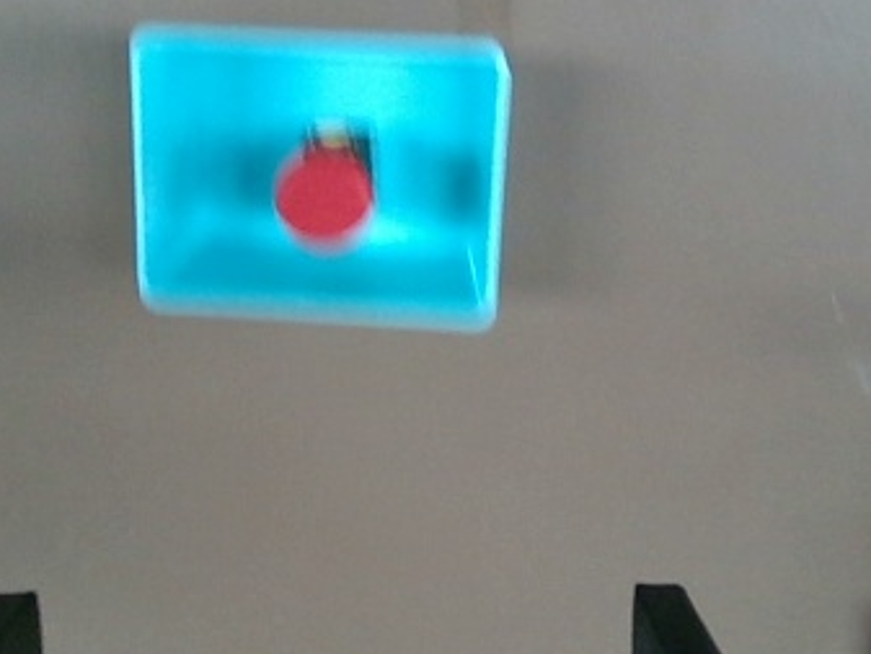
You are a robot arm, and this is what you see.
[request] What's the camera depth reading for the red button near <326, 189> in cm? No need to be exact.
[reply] 39 cm
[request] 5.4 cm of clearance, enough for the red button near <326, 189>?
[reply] yes
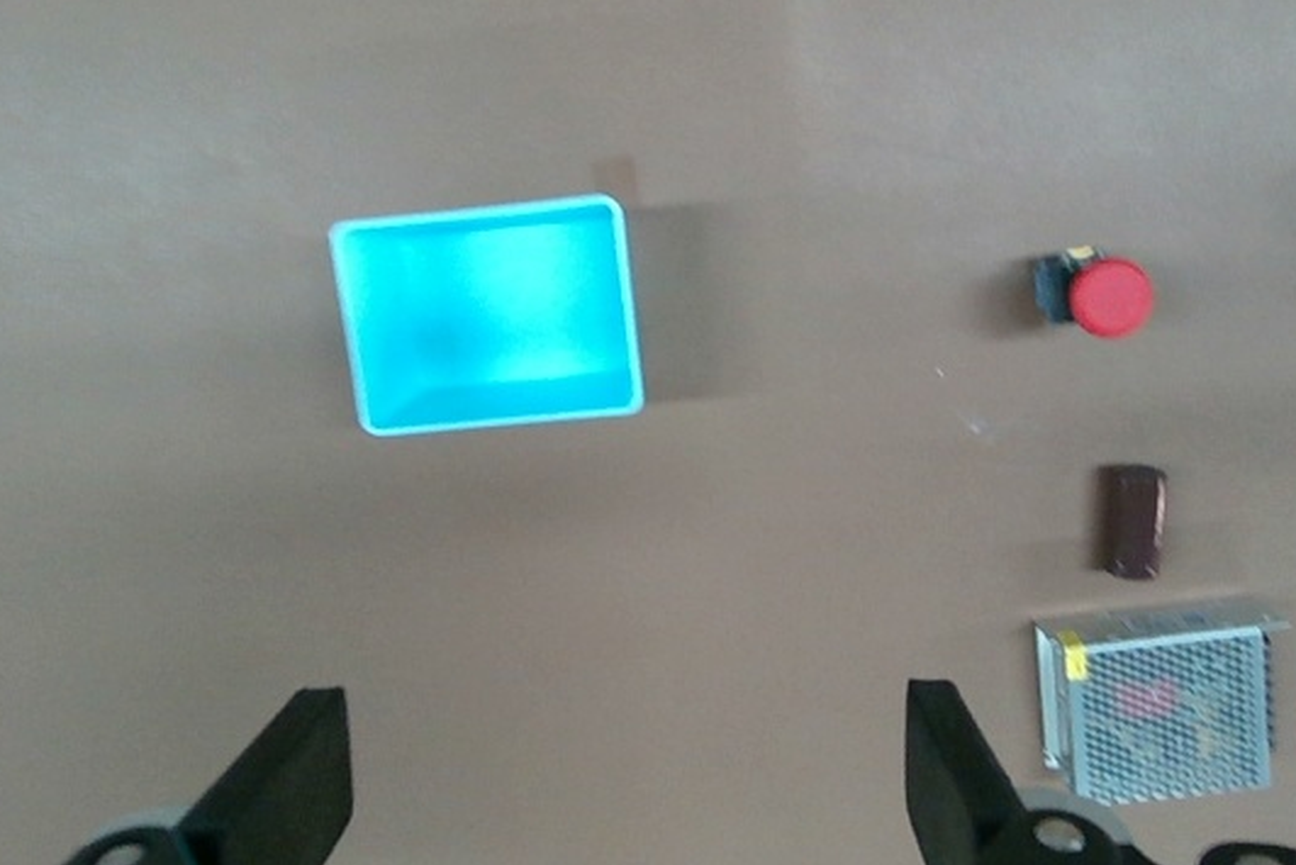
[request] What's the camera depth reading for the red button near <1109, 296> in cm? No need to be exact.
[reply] 45 cm
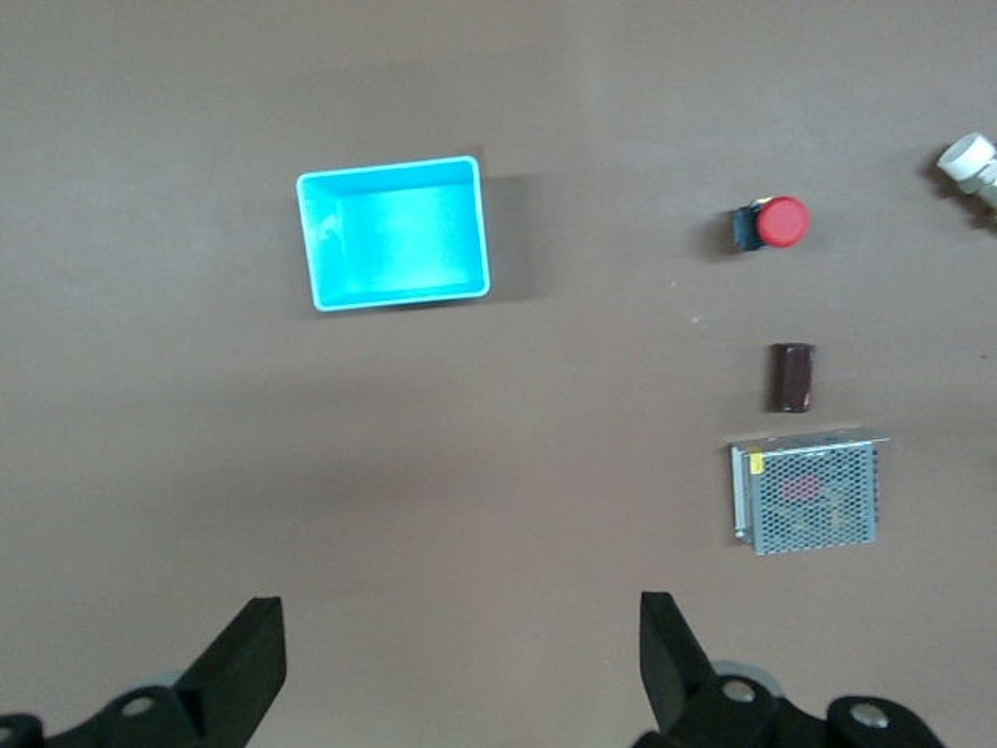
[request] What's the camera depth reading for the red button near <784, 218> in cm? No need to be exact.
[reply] 46 cm
